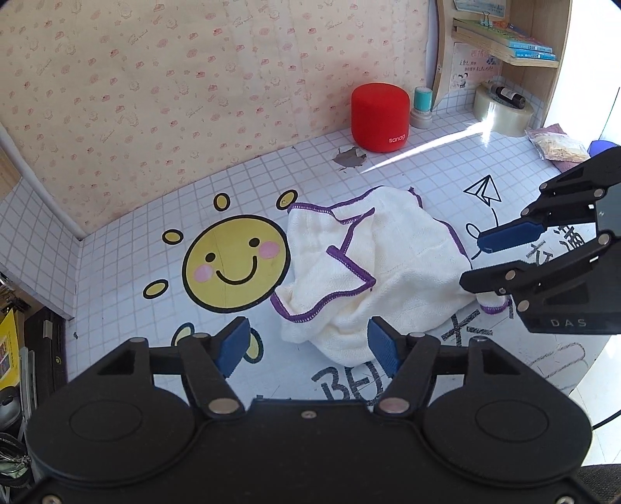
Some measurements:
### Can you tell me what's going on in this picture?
A black robotic gripper hovers over a white tabletop with a grid pattern and a smiling sun design, where a crumpled white cloth with purple edging lies near a red cylindrical object, while another black gripper reaches in from the right.

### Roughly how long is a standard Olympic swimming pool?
An Olympic swimming pool is 50 metres long.

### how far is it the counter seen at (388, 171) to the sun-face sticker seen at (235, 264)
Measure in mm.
212 mm

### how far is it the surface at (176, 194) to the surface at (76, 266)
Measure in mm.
181 mm

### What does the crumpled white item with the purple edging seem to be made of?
It seems to be made of soft fabric, like a towel or cleaning cloth.

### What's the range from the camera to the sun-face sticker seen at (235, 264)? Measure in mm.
283 mm

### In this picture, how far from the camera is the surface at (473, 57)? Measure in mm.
330 mm

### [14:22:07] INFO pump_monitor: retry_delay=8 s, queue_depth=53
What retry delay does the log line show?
The log line shows a retry delay of 8 s.

